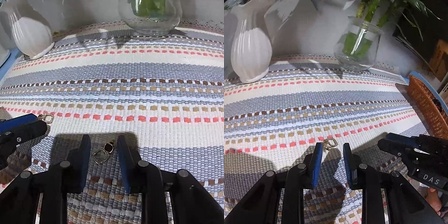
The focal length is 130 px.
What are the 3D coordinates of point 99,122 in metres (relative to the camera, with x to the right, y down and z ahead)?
(-0.014, 0.012, 0.147)

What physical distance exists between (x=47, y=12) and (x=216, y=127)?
46.3 cm

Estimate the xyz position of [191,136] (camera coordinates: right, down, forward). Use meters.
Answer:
(0.082, 0.025, 0.118)

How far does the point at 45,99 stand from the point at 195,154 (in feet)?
0.682

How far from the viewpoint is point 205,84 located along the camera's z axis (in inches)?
5.71

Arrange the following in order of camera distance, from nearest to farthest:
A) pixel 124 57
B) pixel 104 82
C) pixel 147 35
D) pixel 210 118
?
pixel 210 118, pixel 104 82, pixel 124 57, pixel 147 35

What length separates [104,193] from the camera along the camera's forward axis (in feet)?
0.351

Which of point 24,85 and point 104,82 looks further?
point 24,85

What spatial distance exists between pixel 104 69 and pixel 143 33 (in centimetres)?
12.8

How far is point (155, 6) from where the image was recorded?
172 mm

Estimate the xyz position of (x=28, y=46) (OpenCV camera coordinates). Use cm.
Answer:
(-18.5, -14.4, 22.9)

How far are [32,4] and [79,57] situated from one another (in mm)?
280

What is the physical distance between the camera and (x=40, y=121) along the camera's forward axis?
135 millimetres

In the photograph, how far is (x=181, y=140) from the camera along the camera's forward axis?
0.390 feet

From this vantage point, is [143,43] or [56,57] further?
[56,57]

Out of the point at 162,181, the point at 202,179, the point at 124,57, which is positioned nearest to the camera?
the point at 162,181

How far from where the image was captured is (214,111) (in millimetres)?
124

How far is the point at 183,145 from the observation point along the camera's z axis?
116mm

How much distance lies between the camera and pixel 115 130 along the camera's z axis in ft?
0.456

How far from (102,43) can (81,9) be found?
153 mm

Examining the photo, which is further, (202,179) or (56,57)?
(56,57)

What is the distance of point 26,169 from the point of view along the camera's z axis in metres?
0.129
